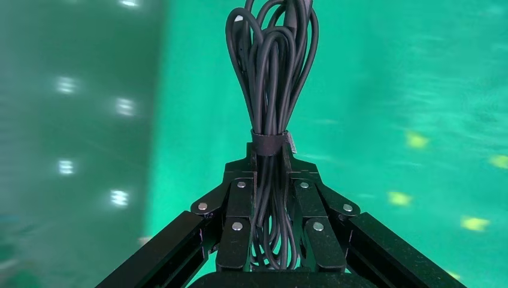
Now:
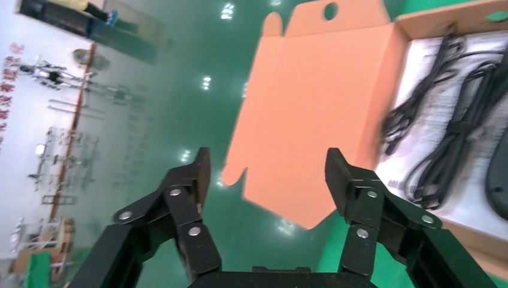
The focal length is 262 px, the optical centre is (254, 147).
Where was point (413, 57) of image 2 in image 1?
out of view
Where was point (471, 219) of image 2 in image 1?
out of view
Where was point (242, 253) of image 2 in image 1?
[122, 24]
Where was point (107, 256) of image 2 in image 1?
on the gripper
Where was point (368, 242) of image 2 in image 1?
on the gripper
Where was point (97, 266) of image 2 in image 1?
on the gripper
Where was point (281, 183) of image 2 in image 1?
out of view
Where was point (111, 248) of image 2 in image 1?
on the gripper
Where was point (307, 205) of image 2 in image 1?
out of view
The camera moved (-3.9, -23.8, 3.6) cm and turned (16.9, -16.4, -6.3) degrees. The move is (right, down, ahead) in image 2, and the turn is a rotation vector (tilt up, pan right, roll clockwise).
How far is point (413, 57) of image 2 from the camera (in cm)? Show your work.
In image 1: out of view, so can't triangulate
Estimated depth ≈ 28.2 cm
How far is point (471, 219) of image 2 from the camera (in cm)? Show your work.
In image 1: out of view, so can't triangulate
Estimated depth ≈ 23.2 cm
